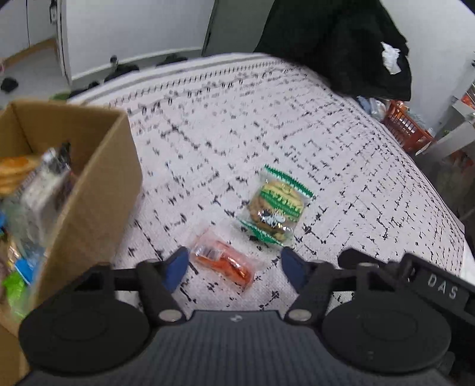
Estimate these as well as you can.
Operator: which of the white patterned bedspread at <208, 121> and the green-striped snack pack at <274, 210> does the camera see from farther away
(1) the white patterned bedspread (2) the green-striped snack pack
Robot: (1) the white patterned bedspread
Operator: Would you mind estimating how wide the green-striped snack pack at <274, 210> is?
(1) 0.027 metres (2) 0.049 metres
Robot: (2) 0.049 metres
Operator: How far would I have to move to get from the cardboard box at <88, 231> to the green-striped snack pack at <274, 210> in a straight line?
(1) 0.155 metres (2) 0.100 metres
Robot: (1) 0.155 metres
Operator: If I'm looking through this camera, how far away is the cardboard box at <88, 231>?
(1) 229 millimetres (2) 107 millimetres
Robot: (2) 107 millimetres
